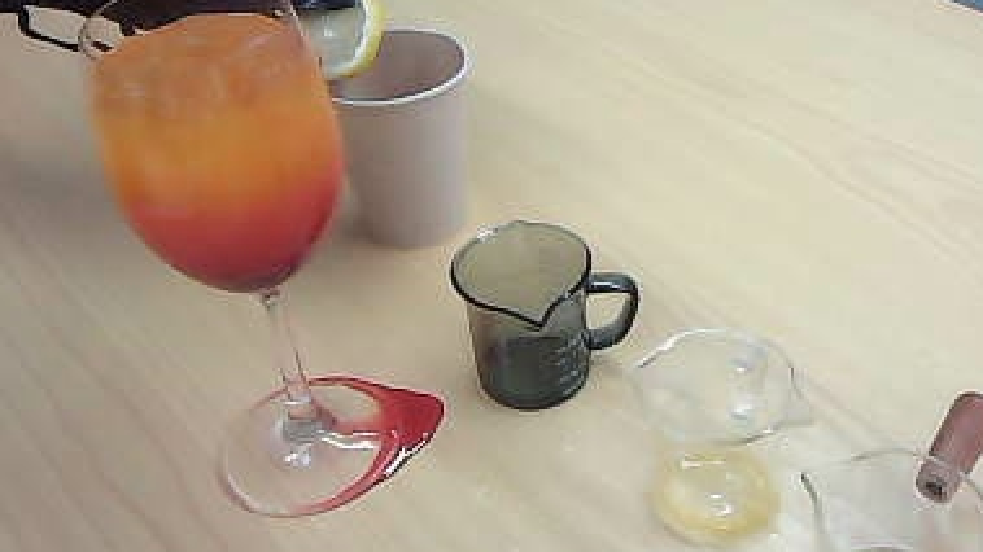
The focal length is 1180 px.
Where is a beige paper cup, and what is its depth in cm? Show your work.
Pixel: (398, 110)
Edge pixels: (400, 29), (400, 244)
Size in pixels = 244 − 29 = 215 px
Real size ≈ 10.9 cm
Distance from the camera = focal length × real size / size in pixels = 1180 × 10.9 / 215 = 59.8 cm
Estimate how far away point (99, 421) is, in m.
0.513
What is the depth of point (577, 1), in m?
0.821
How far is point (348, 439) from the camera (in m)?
0.493
